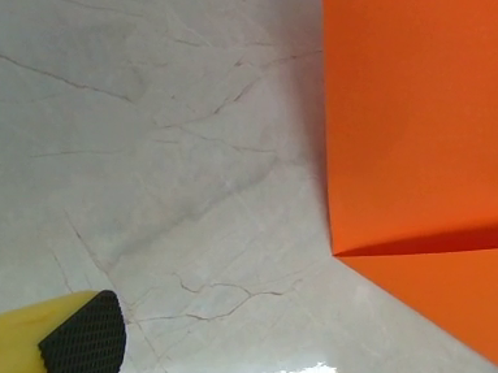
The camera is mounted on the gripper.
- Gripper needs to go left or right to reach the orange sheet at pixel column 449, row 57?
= right
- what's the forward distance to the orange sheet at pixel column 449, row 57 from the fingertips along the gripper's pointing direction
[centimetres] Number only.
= 10.3
